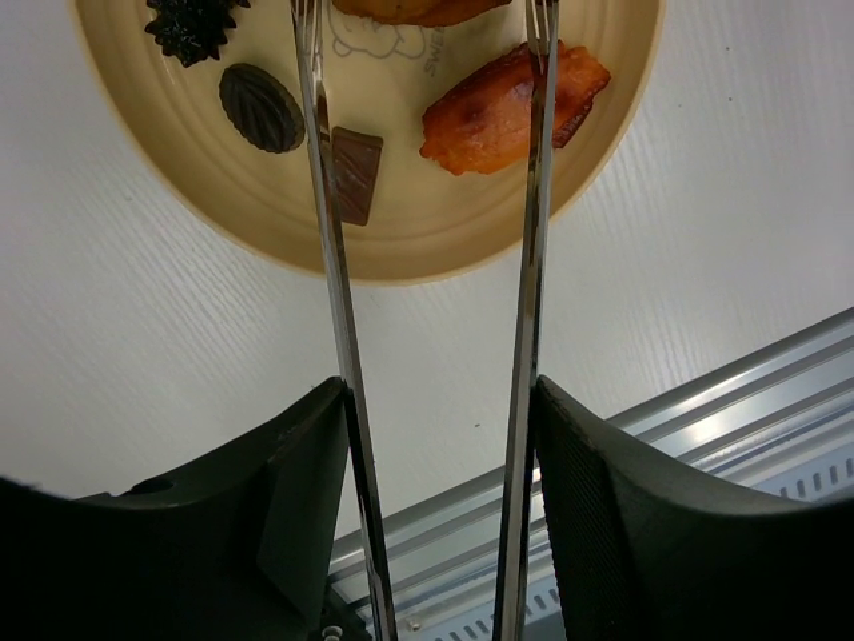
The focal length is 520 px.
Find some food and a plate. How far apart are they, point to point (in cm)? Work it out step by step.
Food: at (259, 106), depth ~ 19.5 cm
Plate: at (437, 226), depth ~ 22.9 cm
Offset in the image plane ~ 7.8 cm
Depth offset = 22.9 - 19.5 = 3.4 cm
Distance = sqrt(offset in the image plane**2 + depth offset**2) = sqrt(7.8**2 + 3.4**2) = 8.5 cm
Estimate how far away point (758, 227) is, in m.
0.26
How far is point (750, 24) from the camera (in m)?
0.21
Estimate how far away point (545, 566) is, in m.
0.34
